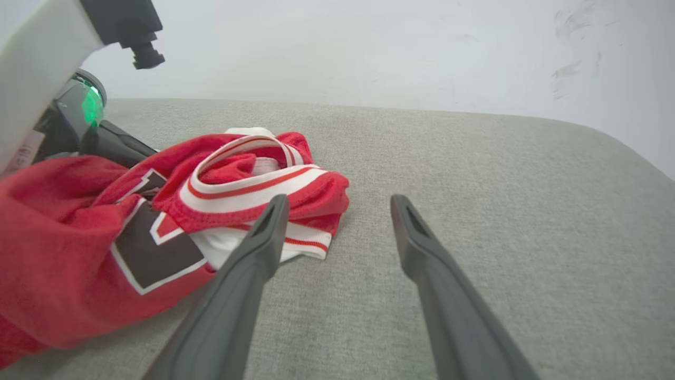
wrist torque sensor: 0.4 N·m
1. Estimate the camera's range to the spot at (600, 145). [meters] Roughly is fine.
0.30 meters
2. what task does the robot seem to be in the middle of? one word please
folding
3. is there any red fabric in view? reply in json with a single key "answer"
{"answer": "yes"}
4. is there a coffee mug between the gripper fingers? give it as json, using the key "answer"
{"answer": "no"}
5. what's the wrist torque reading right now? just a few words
0.4 N·m
